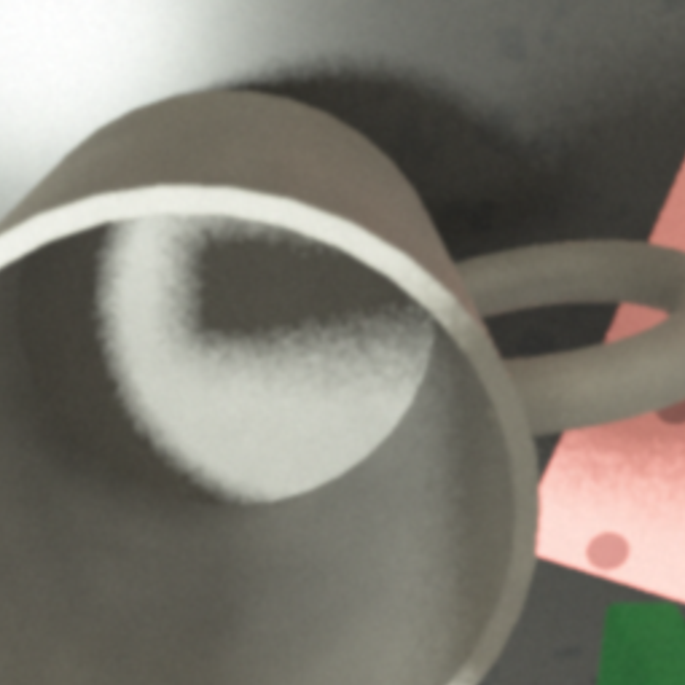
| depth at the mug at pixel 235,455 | 8.3 inches. |
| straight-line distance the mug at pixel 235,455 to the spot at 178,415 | 0.5 inches. |
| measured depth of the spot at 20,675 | 6.0 inches. |
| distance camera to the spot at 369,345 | 8.1 inches. |
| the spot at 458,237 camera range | 8.0 inches. |
